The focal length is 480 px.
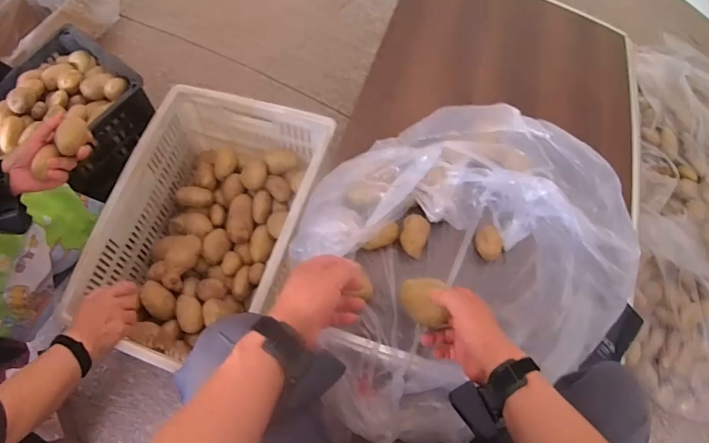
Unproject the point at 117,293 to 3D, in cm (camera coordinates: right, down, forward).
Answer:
(-35.0, 9.8, 63.9)

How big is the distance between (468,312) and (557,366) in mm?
196

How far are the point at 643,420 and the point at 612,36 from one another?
918 millimetres

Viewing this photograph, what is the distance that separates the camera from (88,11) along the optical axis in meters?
1.086

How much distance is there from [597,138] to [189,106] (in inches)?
31.31

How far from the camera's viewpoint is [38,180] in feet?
1.758

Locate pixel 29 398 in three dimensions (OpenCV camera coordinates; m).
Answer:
(-0.386, 0.197, 0.441)

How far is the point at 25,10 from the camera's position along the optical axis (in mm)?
1233

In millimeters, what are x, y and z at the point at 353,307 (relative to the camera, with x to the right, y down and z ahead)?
(-1, 105, 577)

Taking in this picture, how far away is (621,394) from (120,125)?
92.9 cm

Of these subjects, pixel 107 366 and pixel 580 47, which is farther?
pixel 580 47

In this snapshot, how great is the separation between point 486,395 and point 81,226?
2.359ft

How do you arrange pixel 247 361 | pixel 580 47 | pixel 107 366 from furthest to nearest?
pixel 580 47
pixel 107 366
pixel 247 361

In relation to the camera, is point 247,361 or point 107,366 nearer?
point 247,361

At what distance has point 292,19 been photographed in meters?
1.298

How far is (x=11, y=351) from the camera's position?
2.151ft

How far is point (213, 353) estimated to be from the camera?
19.61 inches

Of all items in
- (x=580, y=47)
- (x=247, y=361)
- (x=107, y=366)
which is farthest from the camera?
(x=580, y=47)

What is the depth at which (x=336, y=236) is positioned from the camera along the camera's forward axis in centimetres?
63.8

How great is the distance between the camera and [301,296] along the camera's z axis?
49.3cm

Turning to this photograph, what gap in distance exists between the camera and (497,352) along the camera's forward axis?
0.489 meters

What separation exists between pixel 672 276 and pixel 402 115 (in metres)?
0.733
